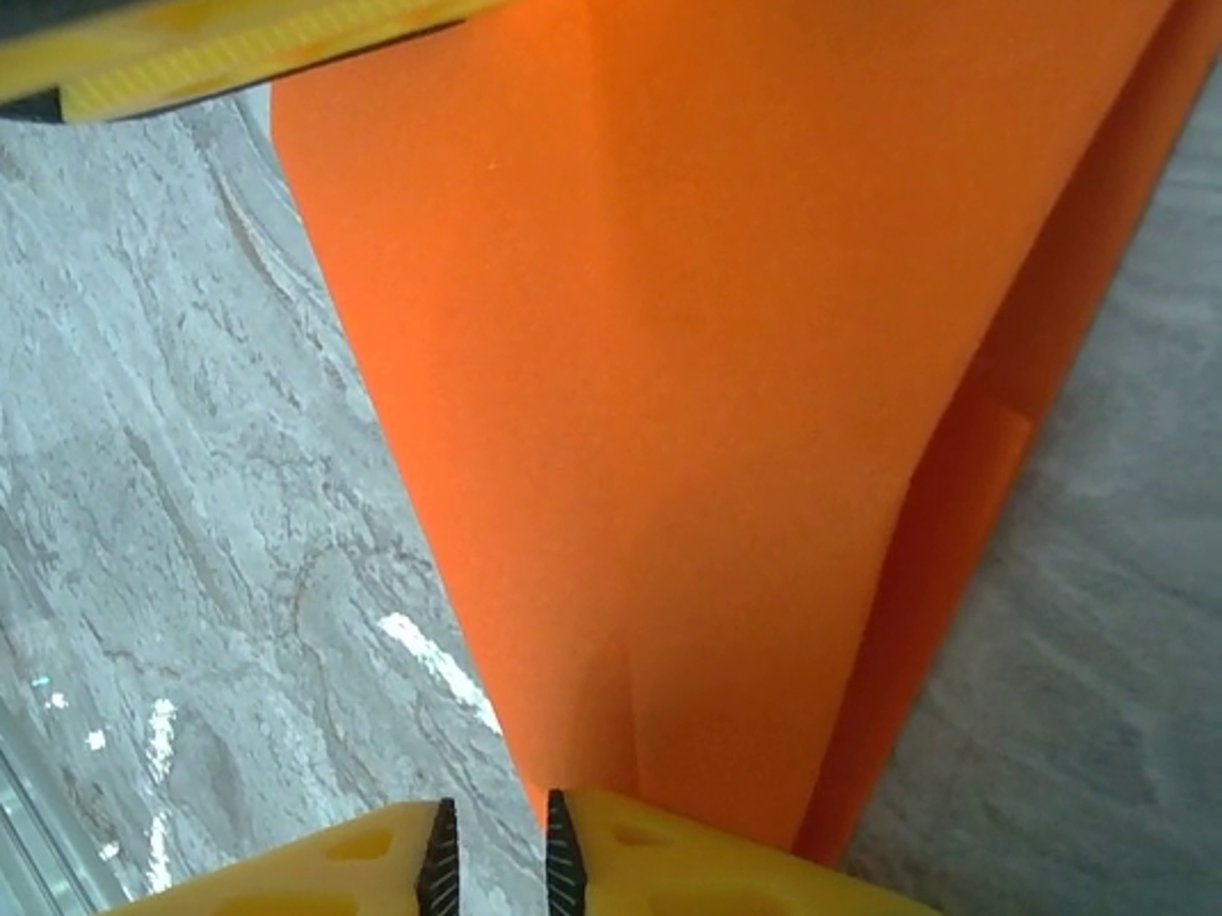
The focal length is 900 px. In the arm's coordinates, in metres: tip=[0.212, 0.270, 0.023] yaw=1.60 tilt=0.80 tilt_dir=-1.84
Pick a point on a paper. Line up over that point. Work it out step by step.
Paper: at (745, 362)
Going straight down, the gripper lands at: (575, 792)
Offset right in the picture ≈ 0.020 m
Offset up in the picture ≈ 0.049 m
Picture right, in the arm's axes = (cos(yaw), sin(yaw)) = (cos(1.60), sin(1.60)) = (-0.029, 1.000)
Picture up, in the arm's axes = (-sin(yaw), cos(yaw)) = (-1.000, -0.029)
Move = offset right × picture right + offset up × picture up = 0.020 × (-0.029, 1.000) + 0.049 × (-1.000, -0.029) = (-0.050, 0.019) m
Goal = tip + move = (0.212, 0.270) + (-0.050, 0.019) = (0.162, 0.289) m
Length of the move = √((-0.050)² + 0.019²) = 0.053 m
Lined up before the move (within 0.02 m)? 0.053 ≥ 0.02, so no
